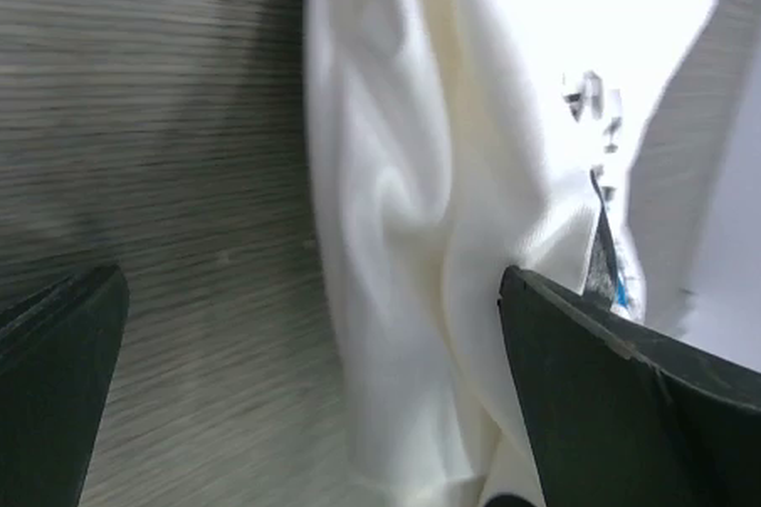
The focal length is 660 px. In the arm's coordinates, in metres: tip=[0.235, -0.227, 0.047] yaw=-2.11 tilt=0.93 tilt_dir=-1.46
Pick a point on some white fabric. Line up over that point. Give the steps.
White fabric: at (457, 209)
Where the gripper would land: (207, 232)
Gap right in the image ≈ 0.028 m
Gap up in the image ≈ 0.013 m
Image right, in the arm's axes = (cos(yaw), sin(yaw)) = (cos(-2.11), sin(-2.11)) = (-0.513, -0.858)
Image up, in the arm's axes = (-sin(yaw), cos(yaw)) = (0.858, -0.513)
Move = gap right × image right + gap up × image up = 0.028 × (-0.513, -0.858) + 0.013 × (0.858, -0.513) = (-0.003, -0.031) m
Goal = tip + move = (0.235, -0.227) + (-0.003, -0.031) = (0.232, -0.258) m
Distance to move = √((-0.003)² + (-0.031)²) = 0.031 m
Already lined up (within 0.02 m)? 0.031 ≥ 0.02, so no
